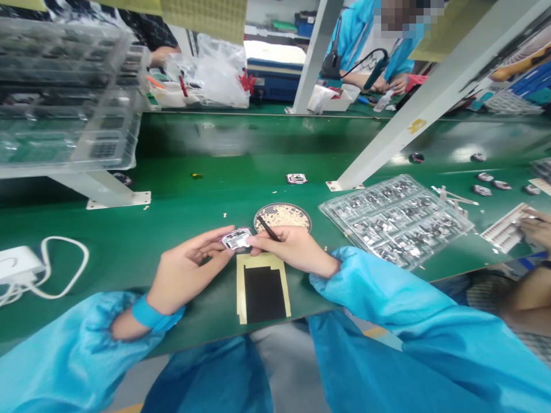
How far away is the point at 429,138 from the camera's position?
107.0cm

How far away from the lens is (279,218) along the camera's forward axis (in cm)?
36.7

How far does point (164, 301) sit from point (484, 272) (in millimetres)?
980

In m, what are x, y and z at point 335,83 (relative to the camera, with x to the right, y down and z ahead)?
(0.229, -0.617, 0.660)

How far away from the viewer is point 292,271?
13.01 inches

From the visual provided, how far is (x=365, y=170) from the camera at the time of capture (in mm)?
360

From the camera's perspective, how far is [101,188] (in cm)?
28.9

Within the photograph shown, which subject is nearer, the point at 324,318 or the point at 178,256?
the point at 178,256

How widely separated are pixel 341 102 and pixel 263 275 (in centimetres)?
78.3

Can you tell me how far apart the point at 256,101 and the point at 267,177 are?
1.498 ft

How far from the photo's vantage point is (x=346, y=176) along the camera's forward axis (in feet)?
1.339

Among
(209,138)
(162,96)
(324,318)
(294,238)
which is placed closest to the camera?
(294,238)

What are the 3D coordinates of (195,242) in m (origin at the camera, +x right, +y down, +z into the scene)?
(-0.106, 0.064, 0.242)

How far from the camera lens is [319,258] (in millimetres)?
257

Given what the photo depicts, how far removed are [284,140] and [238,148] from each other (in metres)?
0.199

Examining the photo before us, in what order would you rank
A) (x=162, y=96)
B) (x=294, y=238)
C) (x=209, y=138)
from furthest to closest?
(x=209, y=138) → (x=162, y=96) → (x=294, y=238)

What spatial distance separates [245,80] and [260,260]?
0.690m

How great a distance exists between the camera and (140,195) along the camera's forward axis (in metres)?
0.369

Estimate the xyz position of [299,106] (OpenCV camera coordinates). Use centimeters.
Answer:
(8.5, -45.7, 60.8)

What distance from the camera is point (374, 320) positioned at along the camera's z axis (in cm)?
26.5

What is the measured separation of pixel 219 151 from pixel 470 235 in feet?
2.822

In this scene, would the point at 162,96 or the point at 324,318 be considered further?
the point at 162,96
